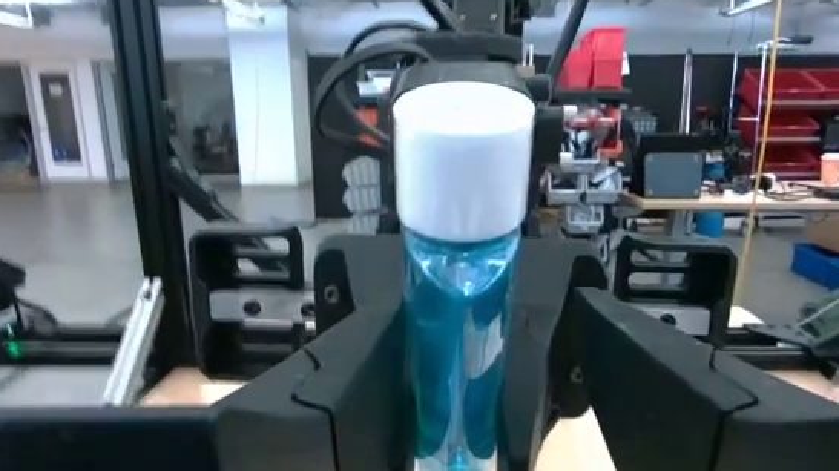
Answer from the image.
### Teleop check: in the wrist view, should I jog up or down to line up with the white cap near (463,120), and how far (centimetres)? Round it.
4 cm up

### Please tell me the depth of the white cap near (463,120) as seen from the camera. I need it in centimetres. Round it.
Roughly 8 cm

